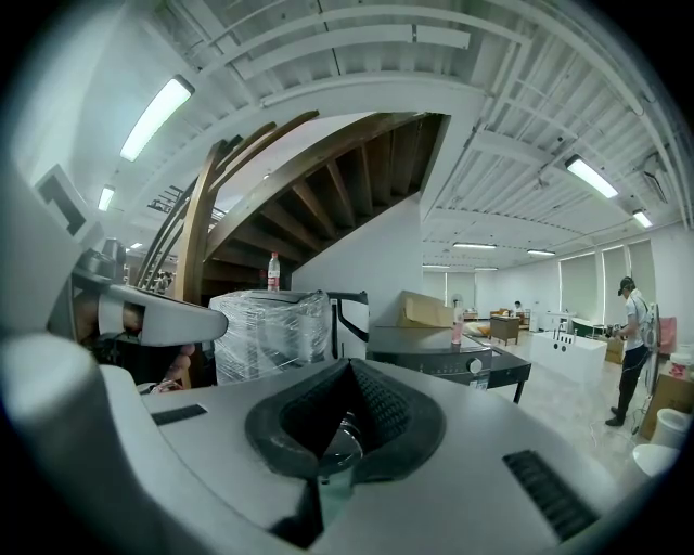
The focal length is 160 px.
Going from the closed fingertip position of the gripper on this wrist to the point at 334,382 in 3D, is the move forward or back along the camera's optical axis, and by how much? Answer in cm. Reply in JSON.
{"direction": "back", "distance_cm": 1.9}

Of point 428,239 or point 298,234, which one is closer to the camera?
point 298,234

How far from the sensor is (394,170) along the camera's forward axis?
5.074ft

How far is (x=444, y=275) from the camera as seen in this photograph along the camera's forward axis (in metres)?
5.040

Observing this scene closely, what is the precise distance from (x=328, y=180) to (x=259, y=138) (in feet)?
2.120

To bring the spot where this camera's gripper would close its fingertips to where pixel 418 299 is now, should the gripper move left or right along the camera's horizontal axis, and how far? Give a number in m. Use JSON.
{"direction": "right", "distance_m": 0.690}

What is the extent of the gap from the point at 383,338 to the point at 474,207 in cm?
295.3

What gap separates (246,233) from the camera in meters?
1.136

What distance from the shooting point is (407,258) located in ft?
6.781

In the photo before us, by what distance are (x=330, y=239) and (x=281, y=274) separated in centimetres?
84.7

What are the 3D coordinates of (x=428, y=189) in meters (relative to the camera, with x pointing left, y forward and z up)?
(-0.963, 1.760, 1.106)

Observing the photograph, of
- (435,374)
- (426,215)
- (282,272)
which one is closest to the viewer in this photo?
(435,374)

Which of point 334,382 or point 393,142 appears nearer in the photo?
point 334,382

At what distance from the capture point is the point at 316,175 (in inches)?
42.17

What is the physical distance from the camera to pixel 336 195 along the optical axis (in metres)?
1.353

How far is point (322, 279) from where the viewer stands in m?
2.142

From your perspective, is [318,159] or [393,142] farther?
[393,142]

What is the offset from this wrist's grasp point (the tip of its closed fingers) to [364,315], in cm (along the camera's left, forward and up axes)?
(-15.3, 152.4, -32.1)

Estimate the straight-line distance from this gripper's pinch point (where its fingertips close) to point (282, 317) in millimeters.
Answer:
732

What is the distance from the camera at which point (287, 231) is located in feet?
4.498

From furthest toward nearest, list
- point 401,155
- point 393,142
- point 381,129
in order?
point 401,155 → point 393,142 → point 381,129

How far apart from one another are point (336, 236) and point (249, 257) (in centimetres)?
109.5

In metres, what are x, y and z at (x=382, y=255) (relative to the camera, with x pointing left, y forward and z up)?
(-0.411, 2.087, 0.307)

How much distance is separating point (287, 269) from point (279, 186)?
141.5cm

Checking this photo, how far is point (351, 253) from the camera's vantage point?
212.0 cm

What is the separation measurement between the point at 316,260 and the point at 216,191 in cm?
139.3

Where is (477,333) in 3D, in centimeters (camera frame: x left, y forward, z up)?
(-397.4, 424.6, -170.0)
